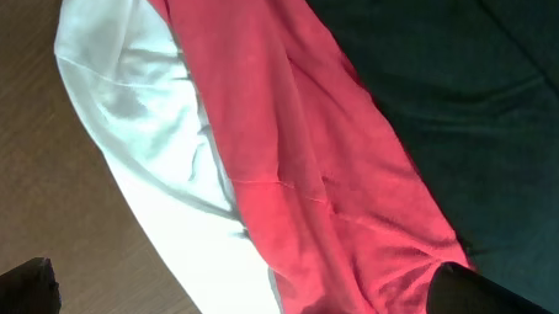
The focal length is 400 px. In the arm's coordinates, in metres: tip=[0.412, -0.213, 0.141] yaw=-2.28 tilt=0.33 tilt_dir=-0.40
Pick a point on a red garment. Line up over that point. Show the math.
Red garment: pixel (351, 233)
Going straight down, the gripper lands at: (267, 171)
Error right in the picture ≈ 0.048 m
Error up in the picture ≈ -0.036 m
Picture right, in the arm's axes = (cos(yaw), sin(yaw)) = (cos(-2.28), sin(-2.28)) = (-0.651, -0.759)
Picture up, in the arm's axes = (-sin(yaw), cos(yaw)) = (0.759, -0.651)
Move = error right × picture right + error up × picture up = 0.048 × (-0.651, -0.759) + (-0.036) × (0.759, -0.651) = (-0.059, -0.013) m
New position = tip + move = (0.412, -0.213) + (-0.059, -0.013) = (0.353, -0.226) m
Distance to move = √((-0.059)² + (-0.013)²) = 0.060 m
Lined up already (within 0.02 m)? 0.060 ≥ 0.02, so no
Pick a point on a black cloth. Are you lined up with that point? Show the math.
Black cloth: pixel (485, 32)
Going straight down, the gripper lands at: (267, 171)
Error right in the picture ≈ 0.108 m
Error up in the picture ≈ 0.073 m
Picture right, in the arm's axes = (cos(yaw), sin(yaw)) = (cos(-2.28), sin(-2.28)) = (-0.651, -0.759)
Picture up, in the arm's axes = (-sin(yaw), cos(yaw)) = (0.759, -0.651)
Move = error right × picture right + error up × picture up = 0.108 × (-0.651, -0.759) + 0.073 × (0.759, -0.651) = (-0.015, -0.129) m
New position = tip + move = (0.412, -0.213) + (-0.015, -0.129) = (0.397, -0.342) m
Distance to move = √((-0.015)² + (-0.129)²) = 0.130 m
Lined up (within 0.02 m)? 0.130 ≥ 0.02, so no
